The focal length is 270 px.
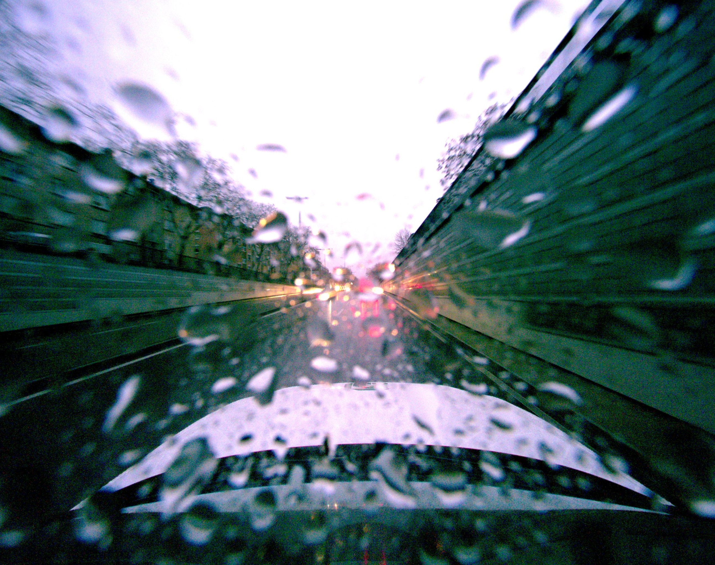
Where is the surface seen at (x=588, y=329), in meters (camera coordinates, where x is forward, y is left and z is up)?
(3.45, -2.91, -0.62)

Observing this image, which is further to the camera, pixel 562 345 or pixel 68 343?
pixel 68 343

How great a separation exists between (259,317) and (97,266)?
1006 cm

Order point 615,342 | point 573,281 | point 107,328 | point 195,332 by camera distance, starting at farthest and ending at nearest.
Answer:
point 107,328
point 195,332
point 573,281
point 615,342

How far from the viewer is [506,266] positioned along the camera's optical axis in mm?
5438

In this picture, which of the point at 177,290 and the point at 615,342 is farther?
the point at 177,290

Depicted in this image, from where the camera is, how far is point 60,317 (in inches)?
479

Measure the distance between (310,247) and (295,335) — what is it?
65.3m

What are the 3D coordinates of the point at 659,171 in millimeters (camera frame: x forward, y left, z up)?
(2550, -2831, 1033)

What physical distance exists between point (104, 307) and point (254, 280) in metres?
19.1

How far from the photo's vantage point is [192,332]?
7589 millimetres

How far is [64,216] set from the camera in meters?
25.0

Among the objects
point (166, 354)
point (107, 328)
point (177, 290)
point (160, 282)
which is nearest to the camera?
point (166, 354)

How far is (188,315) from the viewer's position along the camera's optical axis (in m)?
20.8

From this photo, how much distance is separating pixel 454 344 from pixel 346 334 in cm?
297

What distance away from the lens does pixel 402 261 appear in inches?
820

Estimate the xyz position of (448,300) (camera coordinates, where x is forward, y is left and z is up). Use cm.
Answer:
(926, -297, -67)

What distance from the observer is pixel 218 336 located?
802cm

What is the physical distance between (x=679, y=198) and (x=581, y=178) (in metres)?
1.20

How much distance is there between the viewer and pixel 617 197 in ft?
9.79

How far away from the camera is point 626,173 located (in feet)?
9.48

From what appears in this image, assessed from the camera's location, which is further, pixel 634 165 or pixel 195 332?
pixel 195 332

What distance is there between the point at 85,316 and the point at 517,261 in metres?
18.6
